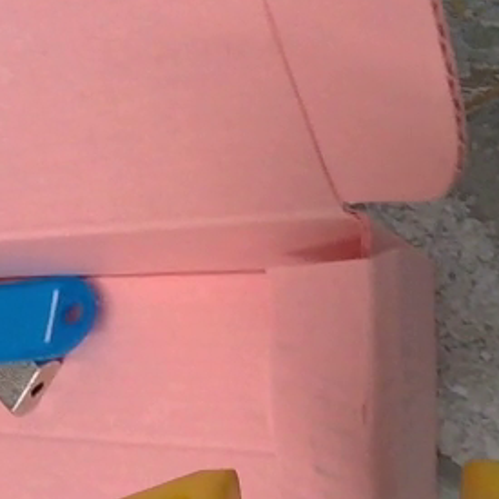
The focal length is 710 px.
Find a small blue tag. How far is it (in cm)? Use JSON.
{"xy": [28, 320], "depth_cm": 17.8}
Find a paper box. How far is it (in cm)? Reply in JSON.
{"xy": [113, 39], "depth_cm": 10.5}
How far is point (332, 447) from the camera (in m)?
0.122
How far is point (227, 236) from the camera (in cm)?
13.6
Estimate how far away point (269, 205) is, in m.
0.122
